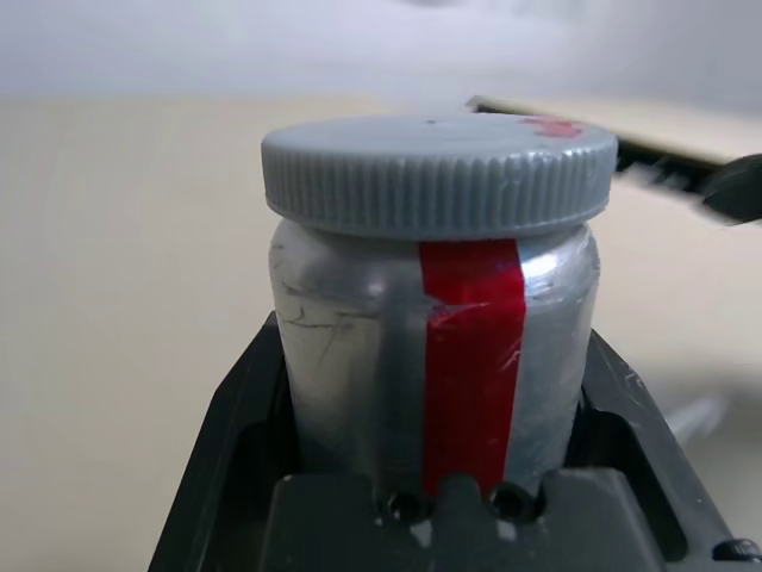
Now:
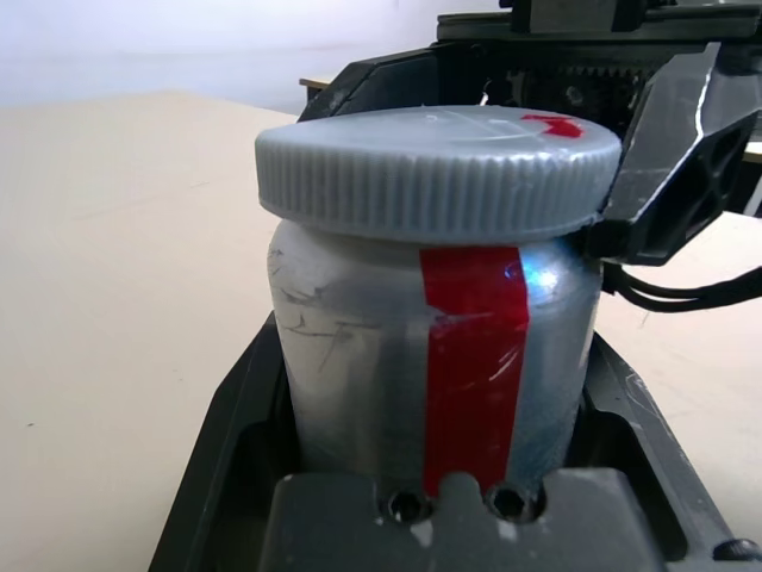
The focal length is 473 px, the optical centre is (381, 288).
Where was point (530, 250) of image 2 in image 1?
moved
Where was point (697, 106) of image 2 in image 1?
out of view
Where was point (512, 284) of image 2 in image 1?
moved
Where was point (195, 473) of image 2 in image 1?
on the gripper
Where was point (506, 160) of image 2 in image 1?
moved
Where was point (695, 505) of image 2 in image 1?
on the gripper
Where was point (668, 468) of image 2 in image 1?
on the gripper
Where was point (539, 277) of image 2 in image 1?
moved
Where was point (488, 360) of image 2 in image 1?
on the gripper
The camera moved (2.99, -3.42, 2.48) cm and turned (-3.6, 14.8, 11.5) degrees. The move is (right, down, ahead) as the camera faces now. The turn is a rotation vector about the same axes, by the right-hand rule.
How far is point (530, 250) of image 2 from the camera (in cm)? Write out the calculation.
In image 1: it moved, so can't triangulate
Estimated depth ≈ 6.7 cm
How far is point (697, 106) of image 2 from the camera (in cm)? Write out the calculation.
In image 1: out of view, so can't triangulate
Estimated depth ≈ 8.2 cm
